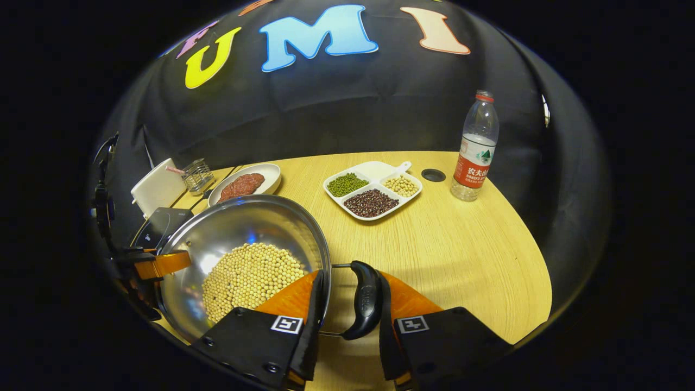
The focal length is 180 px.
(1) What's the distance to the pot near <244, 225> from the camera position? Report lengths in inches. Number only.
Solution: 9.4
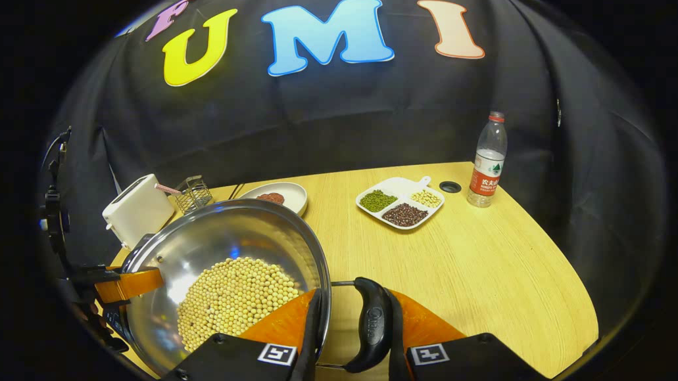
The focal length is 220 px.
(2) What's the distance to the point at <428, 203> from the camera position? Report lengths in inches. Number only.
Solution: 16.5
